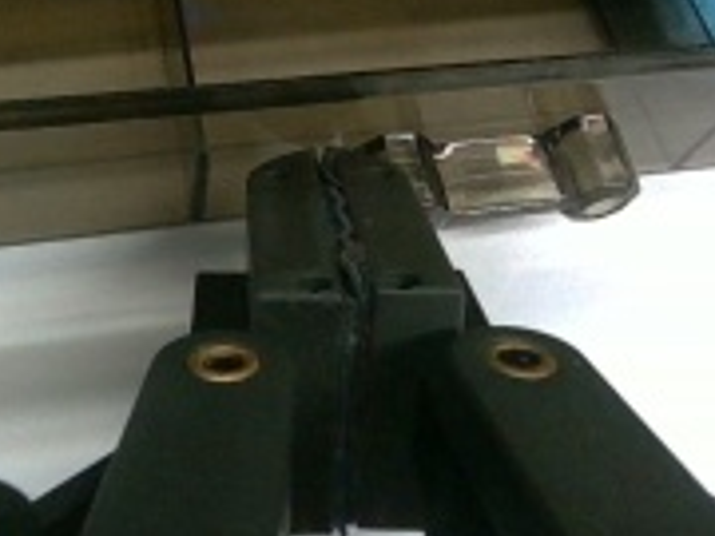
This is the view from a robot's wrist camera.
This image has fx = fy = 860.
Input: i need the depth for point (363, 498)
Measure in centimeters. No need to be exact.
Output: 8 cm
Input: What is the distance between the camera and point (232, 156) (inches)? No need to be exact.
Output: 4 in
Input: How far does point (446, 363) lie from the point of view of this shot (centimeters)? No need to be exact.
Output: 7 cm
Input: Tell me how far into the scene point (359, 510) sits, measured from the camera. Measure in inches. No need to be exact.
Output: 3 in
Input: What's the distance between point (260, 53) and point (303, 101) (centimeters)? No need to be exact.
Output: 4 cm
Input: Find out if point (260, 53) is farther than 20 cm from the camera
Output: No
